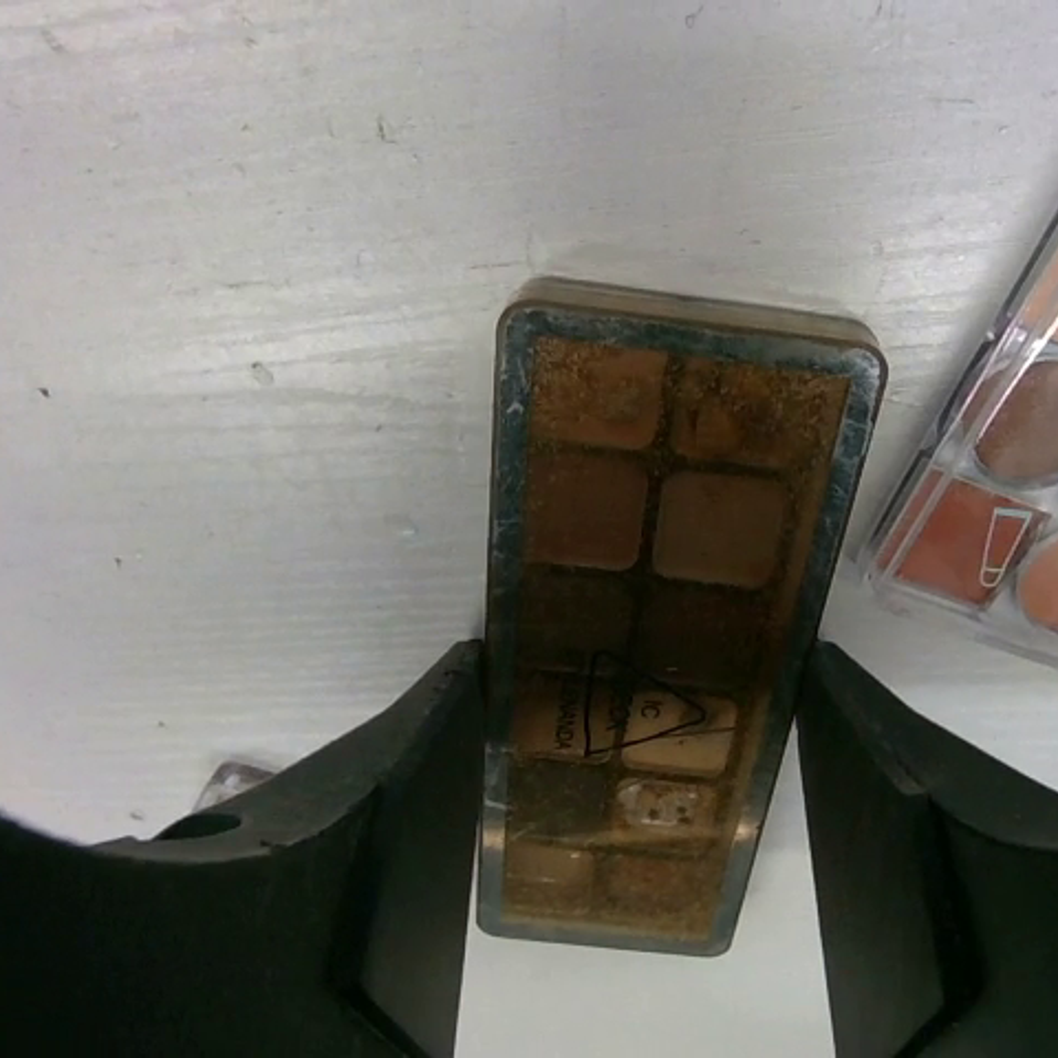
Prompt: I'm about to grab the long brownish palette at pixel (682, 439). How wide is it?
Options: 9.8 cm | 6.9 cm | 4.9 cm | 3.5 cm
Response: 4.9 cm

